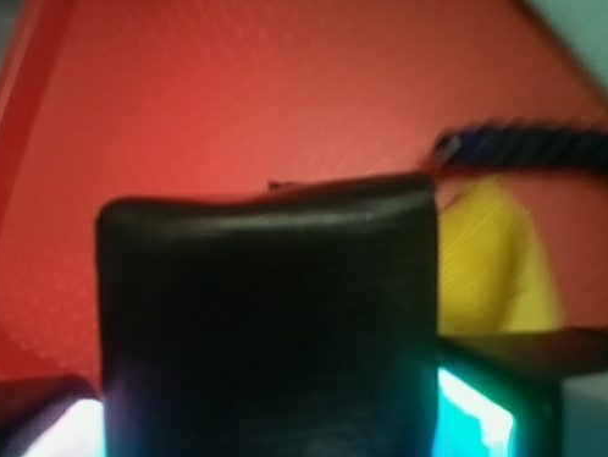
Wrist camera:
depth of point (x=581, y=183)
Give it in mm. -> 186 millimeters
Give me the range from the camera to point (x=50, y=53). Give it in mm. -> 198 millimeters
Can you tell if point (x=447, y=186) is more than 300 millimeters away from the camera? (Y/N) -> N
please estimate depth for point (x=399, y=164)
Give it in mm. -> 189 millimeters
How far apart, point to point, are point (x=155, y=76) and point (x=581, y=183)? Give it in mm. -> 207 millimeters
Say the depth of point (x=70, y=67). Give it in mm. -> 201 millimeters
